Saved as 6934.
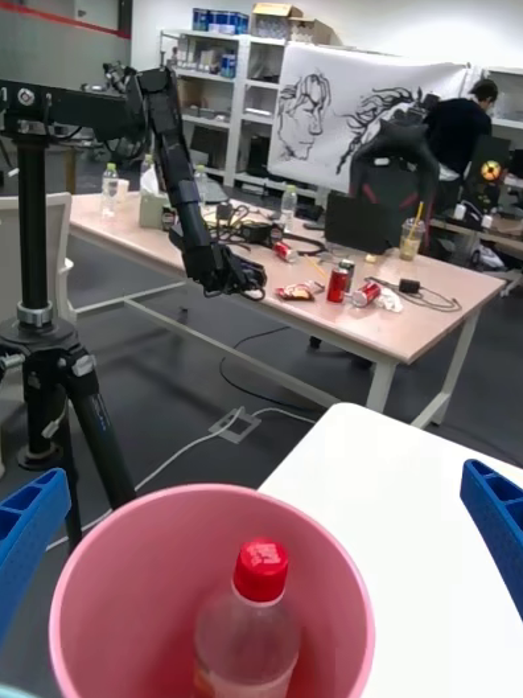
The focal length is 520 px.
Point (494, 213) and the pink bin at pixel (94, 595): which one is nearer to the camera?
pink bin at pixel (94, 595)

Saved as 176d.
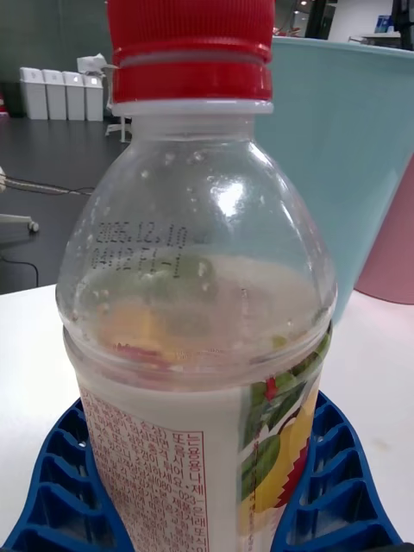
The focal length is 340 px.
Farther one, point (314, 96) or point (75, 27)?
point (75, 27)

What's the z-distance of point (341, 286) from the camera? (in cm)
29

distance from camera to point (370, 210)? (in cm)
25

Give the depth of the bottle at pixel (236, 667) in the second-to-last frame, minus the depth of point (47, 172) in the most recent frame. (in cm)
-293

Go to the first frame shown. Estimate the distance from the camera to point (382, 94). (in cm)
533

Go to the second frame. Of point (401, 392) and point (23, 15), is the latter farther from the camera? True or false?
True

